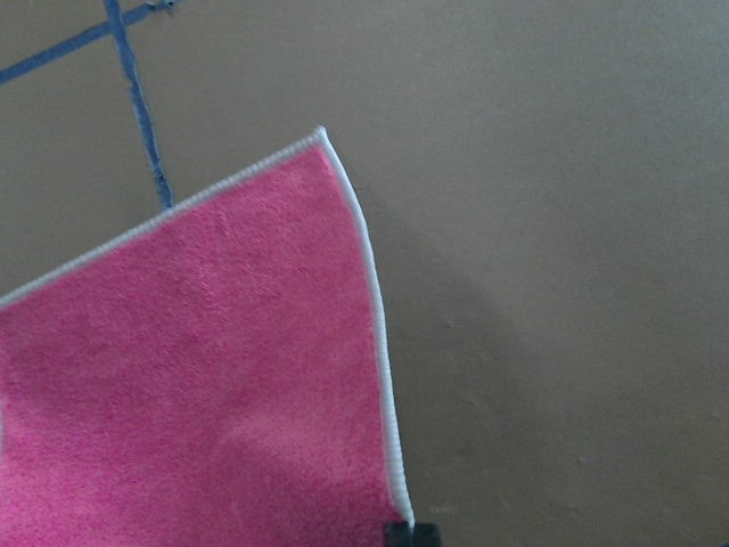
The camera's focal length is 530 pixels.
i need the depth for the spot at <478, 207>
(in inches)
11.4 inches, roughly.
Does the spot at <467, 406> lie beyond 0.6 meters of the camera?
no
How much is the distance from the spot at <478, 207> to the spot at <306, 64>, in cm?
It's about 13.7 centimeters.
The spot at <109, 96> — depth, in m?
About 0.339 meters from the camera.
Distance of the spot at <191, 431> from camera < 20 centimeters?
no
